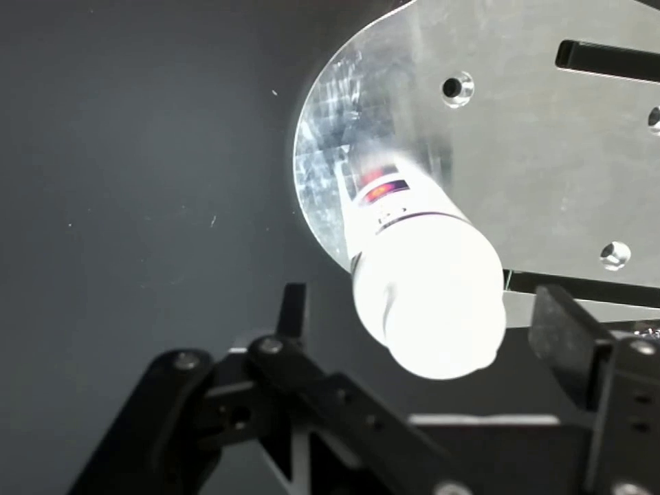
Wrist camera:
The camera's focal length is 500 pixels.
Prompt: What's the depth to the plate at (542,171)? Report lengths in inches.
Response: 9.7 in

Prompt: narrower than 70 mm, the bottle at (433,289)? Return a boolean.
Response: true

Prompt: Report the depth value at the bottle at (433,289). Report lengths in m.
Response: 0.165 m

